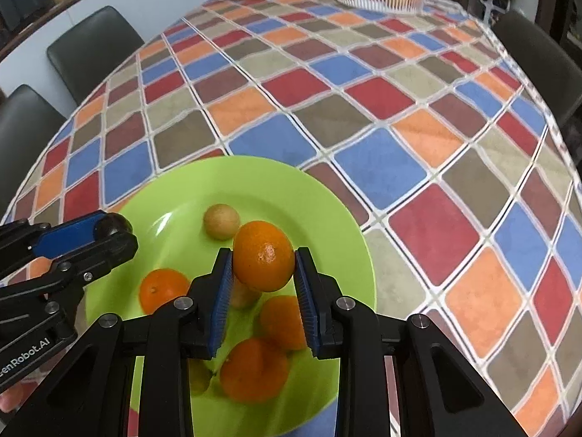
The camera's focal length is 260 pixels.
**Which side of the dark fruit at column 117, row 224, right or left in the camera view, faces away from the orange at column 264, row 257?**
Left

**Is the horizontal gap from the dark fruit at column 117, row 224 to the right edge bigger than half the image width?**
Yes

